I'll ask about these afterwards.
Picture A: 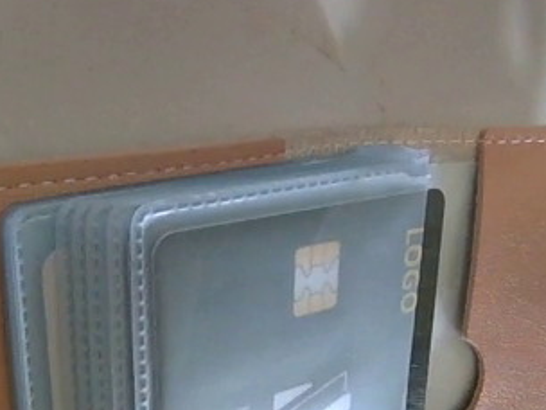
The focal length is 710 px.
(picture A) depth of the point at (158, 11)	0.098 meters.
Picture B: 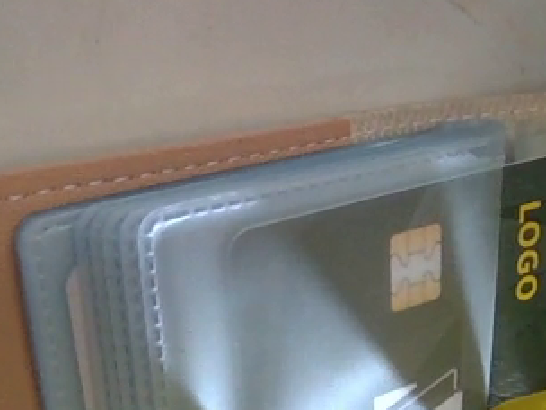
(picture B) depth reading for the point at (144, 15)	0.082 meters.
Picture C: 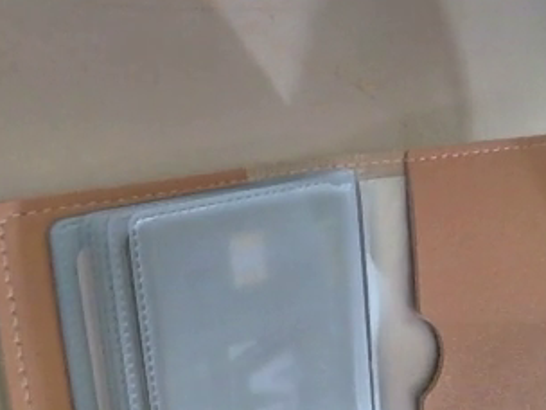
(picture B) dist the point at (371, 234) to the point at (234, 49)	0.029 meters.
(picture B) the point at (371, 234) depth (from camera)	0.090 meters.
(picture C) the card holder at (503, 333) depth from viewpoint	0.187 meters.
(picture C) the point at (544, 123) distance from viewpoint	0.217 meters.
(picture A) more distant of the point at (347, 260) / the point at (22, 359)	The point at (347, 260).
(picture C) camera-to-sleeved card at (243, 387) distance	0.147 meters.
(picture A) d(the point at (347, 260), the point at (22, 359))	0.050 meters.
